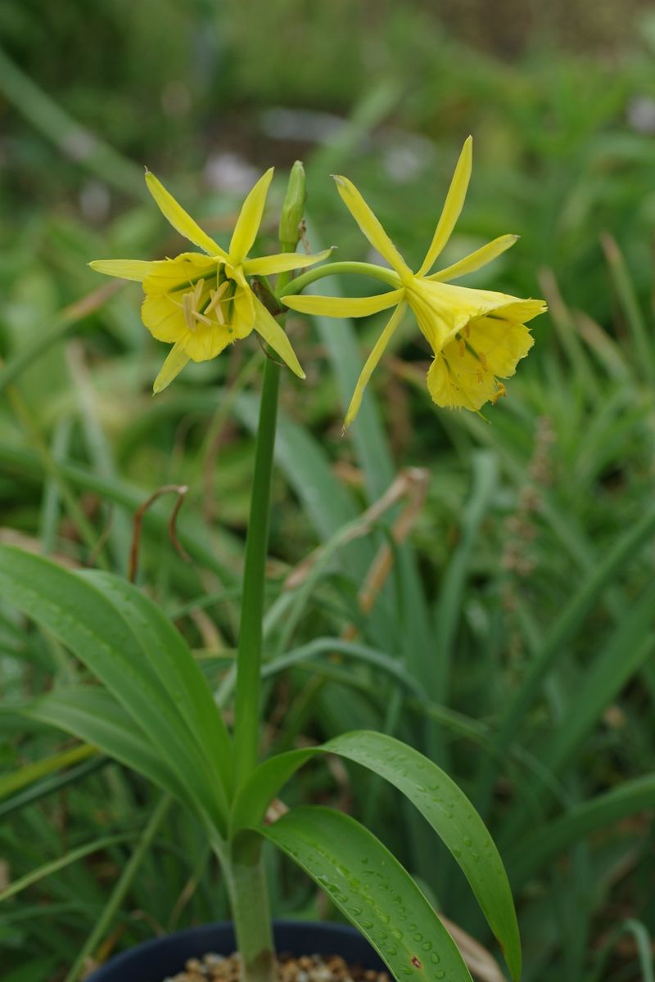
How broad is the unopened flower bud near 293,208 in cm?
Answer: Around 0.8 centimeters.
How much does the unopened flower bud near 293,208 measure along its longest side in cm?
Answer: Around 3.5 centimeters.
